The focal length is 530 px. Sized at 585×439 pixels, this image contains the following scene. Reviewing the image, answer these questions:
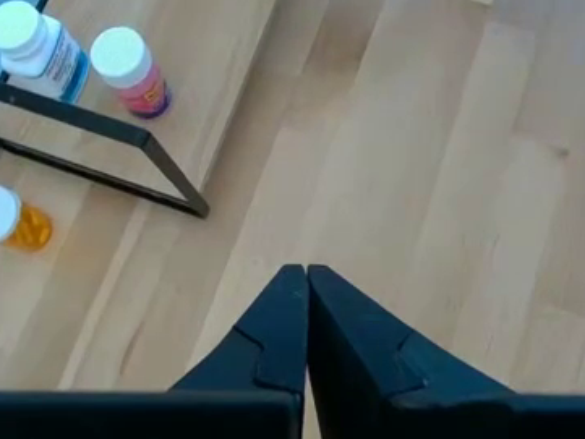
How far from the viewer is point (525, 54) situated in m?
0.47

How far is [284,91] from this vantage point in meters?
0.47

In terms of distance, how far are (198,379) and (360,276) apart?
37.7 cm

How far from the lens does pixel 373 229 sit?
0.44 m

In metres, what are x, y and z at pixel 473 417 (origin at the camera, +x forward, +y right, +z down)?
(0.041, 0.014, 0.015)

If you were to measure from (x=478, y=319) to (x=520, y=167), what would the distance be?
0.13 metres

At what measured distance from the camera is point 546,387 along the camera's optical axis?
410 mm

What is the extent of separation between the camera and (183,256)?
438 millimetres

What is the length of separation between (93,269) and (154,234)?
60 mm

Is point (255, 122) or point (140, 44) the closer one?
point (140, 44)

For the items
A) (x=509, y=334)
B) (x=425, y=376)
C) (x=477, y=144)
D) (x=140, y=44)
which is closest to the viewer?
(x=425, y=376)

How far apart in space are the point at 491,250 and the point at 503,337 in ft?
0.23

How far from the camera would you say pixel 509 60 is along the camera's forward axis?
474 millimetres

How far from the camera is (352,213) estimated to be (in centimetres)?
44.5

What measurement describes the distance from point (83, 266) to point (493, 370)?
341 millimetres

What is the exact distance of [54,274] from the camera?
43.7cm

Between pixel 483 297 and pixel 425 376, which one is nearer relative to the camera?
pixel 425 376

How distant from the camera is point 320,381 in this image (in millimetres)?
88

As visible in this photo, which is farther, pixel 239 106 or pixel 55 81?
pixel 239 106

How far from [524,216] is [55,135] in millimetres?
391

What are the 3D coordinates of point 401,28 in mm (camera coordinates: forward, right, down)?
(484, 99, -175)

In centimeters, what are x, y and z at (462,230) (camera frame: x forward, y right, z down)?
(43.9, 13.8, 0.9)

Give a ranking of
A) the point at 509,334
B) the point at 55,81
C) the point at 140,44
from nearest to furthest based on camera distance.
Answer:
the point at 140,44 < the point at 55,81 < the point at 509,334
